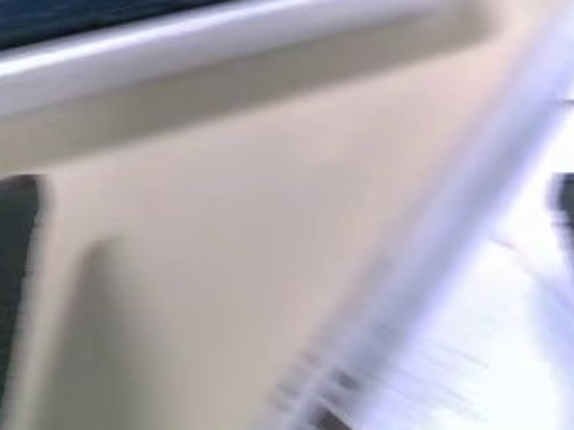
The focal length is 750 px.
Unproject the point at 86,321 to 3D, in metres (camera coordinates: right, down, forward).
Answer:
(-0.031, 0.016, 0.113)

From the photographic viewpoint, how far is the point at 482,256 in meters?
0.135

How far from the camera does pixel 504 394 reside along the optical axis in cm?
12.9

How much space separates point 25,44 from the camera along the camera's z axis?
10.1cm

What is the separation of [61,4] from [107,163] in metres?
0.028

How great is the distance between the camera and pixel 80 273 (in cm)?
11.5

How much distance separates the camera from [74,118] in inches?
4.63

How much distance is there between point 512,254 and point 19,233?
0.286ft

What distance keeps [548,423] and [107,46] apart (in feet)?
0.308

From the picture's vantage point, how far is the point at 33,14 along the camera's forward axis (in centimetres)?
9.8

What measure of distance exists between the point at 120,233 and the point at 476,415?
6.5 cm

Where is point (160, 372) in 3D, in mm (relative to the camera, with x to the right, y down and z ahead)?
(-20, 24, 115)

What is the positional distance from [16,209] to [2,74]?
0.024m

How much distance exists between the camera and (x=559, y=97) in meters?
0.151

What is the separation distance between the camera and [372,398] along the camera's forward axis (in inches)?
4.84

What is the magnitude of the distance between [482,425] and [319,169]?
0.162ft

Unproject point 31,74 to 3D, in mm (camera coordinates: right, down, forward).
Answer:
(-37, -20, 103)

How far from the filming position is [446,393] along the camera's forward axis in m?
0.126
